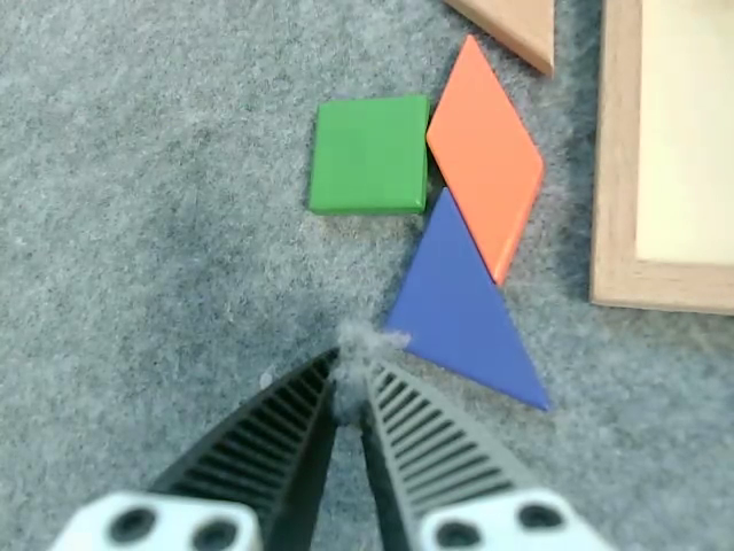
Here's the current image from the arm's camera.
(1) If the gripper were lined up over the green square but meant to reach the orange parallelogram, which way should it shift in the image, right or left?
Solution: right
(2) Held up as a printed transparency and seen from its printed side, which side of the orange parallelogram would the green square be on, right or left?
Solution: left
